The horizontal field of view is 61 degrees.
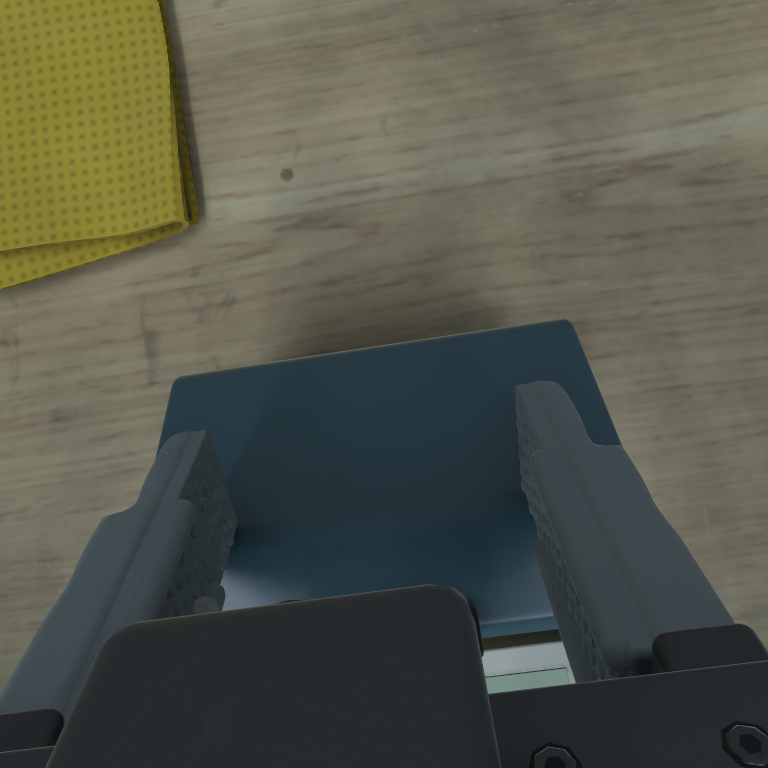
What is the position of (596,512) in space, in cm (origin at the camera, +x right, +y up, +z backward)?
(3.4, -2.1, -10.6)

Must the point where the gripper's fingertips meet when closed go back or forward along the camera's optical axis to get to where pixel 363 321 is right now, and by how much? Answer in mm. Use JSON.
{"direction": "forward", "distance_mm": 152}

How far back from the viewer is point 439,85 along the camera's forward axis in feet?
1.029

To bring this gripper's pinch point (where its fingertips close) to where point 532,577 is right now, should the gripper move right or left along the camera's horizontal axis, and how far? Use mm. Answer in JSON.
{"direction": "right", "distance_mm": 39}

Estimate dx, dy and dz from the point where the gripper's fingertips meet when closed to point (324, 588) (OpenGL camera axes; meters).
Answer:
(-0.011, -0.032, -0.003)

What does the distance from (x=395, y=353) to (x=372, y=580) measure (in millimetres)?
70

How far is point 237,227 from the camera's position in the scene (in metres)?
0.316

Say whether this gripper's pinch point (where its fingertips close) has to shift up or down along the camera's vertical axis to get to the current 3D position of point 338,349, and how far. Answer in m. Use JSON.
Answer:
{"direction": "up", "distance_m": 0.034}

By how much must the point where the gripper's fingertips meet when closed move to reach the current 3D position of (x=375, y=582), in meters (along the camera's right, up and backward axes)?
(0.001, -0.031, -0.002)

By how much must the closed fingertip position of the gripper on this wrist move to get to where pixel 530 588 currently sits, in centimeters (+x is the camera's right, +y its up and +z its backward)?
(3.9, -3.1, 0.0)

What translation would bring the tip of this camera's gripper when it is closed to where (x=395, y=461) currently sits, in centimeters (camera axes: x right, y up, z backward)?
(0.7, -0.3, -1.5)

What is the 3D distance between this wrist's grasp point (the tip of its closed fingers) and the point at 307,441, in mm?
29

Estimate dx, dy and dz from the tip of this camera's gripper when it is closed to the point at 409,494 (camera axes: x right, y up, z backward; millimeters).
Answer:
(10, -10, -7)

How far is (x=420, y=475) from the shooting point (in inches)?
6.60

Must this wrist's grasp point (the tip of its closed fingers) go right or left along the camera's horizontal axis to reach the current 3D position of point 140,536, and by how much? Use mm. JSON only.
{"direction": "left", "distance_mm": 40}

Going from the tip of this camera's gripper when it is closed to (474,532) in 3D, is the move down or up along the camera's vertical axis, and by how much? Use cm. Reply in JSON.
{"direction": "down", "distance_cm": 1.8}

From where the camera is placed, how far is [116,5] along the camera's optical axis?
1.028 ft

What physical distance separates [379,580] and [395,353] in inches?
2.75

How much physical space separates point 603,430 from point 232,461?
0.099 metres

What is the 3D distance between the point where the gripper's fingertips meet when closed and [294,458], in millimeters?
29
